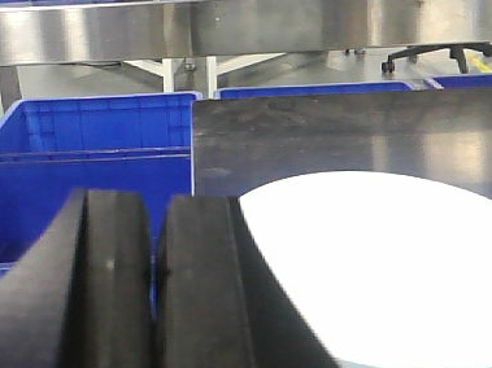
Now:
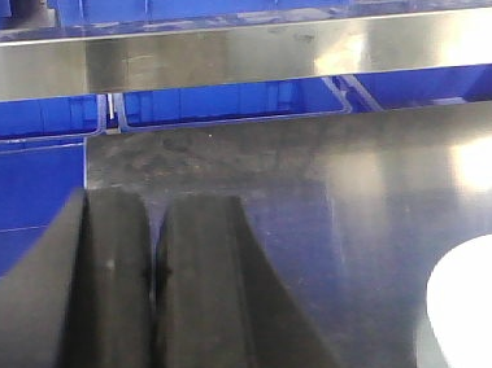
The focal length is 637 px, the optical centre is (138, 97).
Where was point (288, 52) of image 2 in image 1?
[397, 18]
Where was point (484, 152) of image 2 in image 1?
out of view
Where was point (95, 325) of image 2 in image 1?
on the gripper
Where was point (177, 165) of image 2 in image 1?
[282, 119]
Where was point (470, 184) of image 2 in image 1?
out of view
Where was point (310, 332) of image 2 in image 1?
on the gripper
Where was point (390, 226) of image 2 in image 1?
out of view
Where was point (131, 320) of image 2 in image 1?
on the gripper
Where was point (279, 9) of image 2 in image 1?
out of view
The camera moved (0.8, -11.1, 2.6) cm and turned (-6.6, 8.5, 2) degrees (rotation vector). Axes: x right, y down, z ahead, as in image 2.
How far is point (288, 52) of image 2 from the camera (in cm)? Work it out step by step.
Same point in image 1: (397, 18)
Lens distortion: small
Corrected for the turn = (397, 18) rotated by (6.6, -8.5, -2) degrees = (293, -60)
Disparity in y = -60 - 52 = -112 px
Pixels from centre = -60 - 97 = -157 px
Depth = (focal length * move down - pixels from centre * move ahead) / disparity = (637 * (-11.1) - (-157) * 2.6) / (-112) = (-7070.7 - (-408.2)) / (-112) = -6662.5 / (-112) = 59.5 cm
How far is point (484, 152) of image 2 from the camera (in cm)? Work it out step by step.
Same point in image 1: out of view, so can't triangulate
Estimated depth: about 56.9 cm
